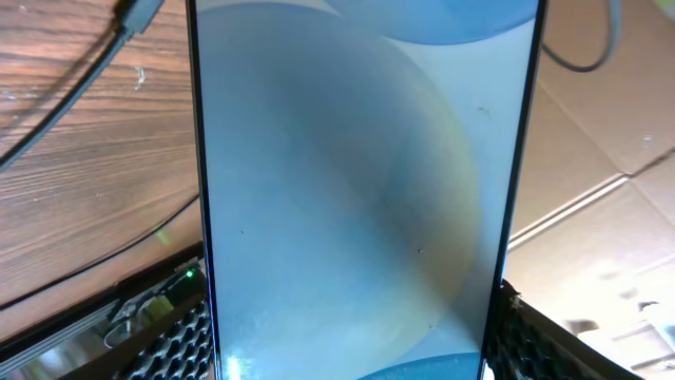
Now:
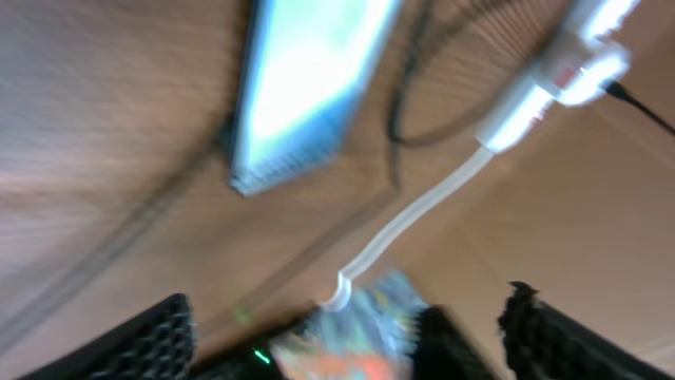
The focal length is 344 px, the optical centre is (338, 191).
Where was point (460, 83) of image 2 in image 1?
out of view
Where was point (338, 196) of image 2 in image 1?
hidden
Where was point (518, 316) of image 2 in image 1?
on the gripper
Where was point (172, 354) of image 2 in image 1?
on the gripper
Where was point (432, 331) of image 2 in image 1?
moved
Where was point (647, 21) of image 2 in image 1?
out of view
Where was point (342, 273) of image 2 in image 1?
hidden
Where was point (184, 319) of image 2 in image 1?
on the gripper
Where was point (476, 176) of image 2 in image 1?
hidden
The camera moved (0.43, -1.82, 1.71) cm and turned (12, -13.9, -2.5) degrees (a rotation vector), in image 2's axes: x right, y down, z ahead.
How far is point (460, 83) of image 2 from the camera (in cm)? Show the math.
Same point in image 1: out of view, so can't triangulate
Depth ~ 27.2 cm
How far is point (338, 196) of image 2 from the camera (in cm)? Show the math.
Same point in image 1: hidden, so can't triangulate
Depth ~ 30.3 cm
